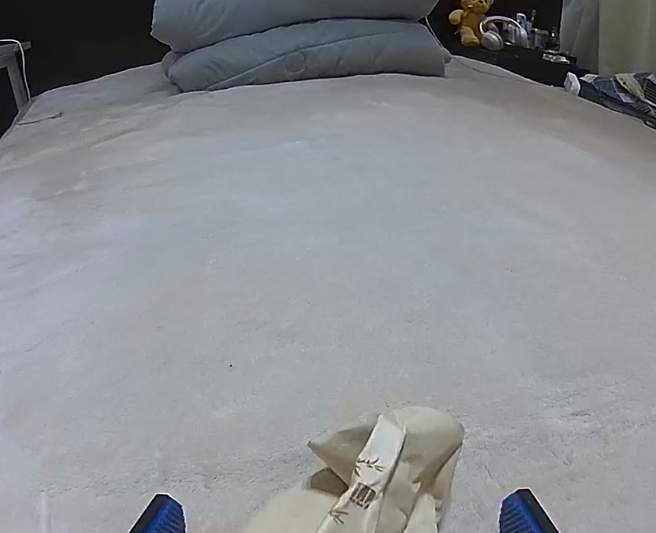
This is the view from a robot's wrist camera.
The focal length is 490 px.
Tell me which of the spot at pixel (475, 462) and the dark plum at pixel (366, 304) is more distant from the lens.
I'd need a view that shows the dark plum, and this one doesn't.
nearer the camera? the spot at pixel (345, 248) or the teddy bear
The spot at pixel (345, 248).
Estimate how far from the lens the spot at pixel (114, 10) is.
133.3 cm.
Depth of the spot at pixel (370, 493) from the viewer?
11.7 cm.
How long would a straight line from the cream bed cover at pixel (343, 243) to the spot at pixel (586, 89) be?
138.6 cm.
